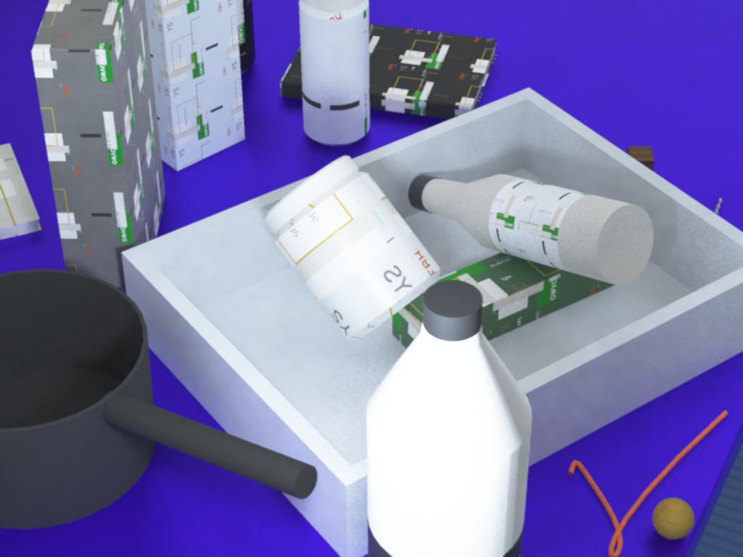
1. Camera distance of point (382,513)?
The camera is separated from point (382,513) by 87.7 cm.
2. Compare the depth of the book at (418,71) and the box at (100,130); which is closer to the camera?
Weighing the book at (418,71) against the box at (100,130) for camera distance, the nearer is the box.
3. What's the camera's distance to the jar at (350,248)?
In this image, the depth of the jar at (350,248) is roughly 115.3 cm.
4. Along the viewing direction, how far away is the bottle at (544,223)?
The bottle at (544,223) sits 120.7 cm from the camera.
